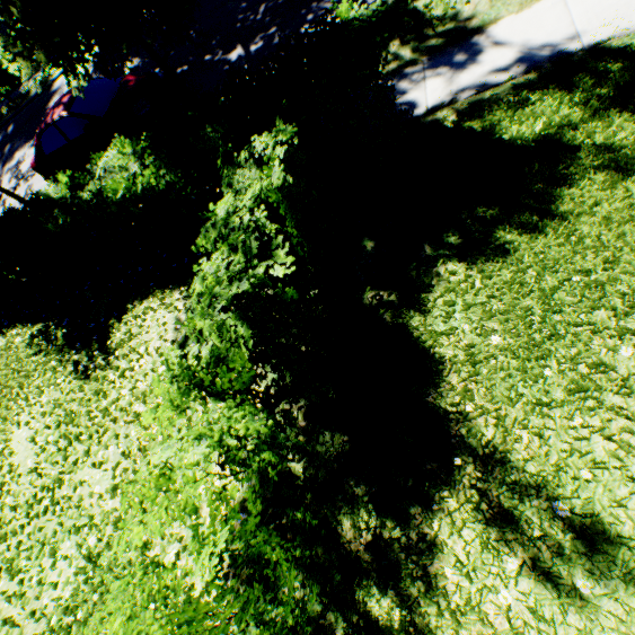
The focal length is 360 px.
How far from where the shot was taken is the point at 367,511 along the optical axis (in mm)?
3231

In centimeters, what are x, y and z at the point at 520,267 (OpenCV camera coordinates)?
(199, -49, 364)

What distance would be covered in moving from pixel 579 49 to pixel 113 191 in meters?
6.57

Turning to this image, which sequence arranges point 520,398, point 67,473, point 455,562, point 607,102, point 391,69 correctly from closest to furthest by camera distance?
1. point 455,562
2. point 520,398
3. point 607,102
4. point 67,473
5. point 391,69

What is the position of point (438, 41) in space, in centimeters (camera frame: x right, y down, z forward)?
(182, -420, 559)

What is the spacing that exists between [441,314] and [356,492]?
1956 mm

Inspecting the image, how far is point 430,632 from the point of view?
2.66m

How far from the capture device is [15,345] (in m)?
8.78

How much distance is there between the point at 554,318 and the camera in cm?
326

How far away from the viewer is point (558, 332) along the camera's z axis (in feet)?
10.7

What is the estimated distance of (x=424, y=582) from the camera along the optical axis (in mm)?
2829

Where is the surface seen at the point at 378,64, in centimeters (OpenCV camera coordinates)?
(74, -311, 449)

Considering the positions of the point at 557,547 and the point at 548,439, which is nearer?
the point at 557,547

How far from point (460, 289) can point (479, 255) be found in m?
0.48

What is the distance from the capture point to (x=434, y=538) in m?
2.93

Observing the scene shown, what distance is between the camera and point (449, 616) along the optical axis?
261cm

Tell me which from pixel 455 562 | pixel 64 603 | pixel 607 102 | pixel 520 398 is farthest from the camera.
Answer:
pixel 64 603

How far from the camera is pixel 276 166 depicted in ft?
12.2

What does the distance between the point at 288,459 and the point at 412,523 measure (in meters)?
1.17

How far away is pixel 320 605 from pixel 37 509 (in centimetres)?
490

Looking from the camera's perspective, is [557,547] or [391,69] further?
[391,69]

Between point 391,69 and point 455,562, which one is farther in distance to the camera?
point 391,69

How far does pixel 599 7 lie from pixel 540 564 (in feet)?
19.9
